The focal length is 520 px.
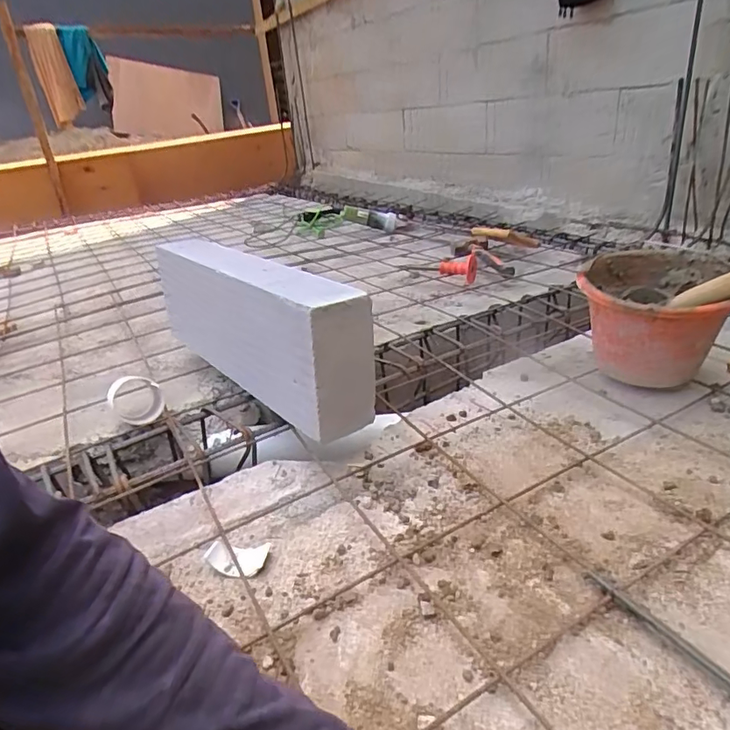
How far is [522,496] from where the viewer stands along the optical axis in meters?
0.65

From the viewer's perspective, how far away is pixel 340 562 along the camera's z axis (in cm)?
59.5

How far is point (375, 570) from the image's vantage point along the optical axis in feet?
1.88

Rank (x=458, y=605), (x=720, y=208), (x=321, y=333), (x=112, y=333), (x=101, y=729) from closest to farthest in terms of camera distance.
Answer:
(x=101, y=729) → (x=458, y=605) → (x=321, y=333) → (x=112, y=333) → (x=720, y=208)

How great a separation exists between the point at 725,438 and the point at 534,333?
416 mm

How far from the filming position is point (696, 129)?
5.609 ft

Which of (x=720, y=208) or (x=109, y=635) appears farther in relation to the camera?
(x=720, y=208)

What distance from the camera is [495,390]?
3.046 feet

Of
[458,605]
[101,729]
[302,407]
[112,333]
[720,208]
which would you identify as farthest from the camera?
[720,208]

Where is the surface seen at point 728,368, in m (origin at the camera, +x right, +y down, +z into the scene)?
(0.653, 0.007, 0.927)

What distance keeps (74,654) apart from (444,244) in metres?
1.83

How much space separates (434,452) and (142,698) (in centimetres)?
55.8

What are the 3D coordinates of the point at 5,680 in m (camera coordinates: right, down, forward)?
(-0.155, 0.136, 0.223)

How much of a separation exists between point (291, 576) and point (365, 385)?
0.27 metres

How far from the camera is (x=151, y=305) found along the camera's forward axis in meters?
1.57

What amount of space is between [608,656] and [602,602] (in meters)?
0.06

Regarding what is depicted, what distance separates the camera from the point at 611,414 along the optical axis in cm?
82.3

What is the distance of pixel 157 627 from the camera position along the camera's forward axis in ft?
0.83

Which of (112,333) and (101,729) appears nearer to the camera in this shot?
(101,729)

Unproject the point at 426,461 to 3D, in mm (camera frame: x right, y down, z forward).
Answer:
(89, 140, 748)

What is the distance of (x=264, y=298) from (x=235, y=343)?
0.16m

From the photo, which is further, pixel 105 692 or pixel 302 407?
pixel 302 407

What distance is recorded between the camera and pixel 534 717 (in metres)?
0.42
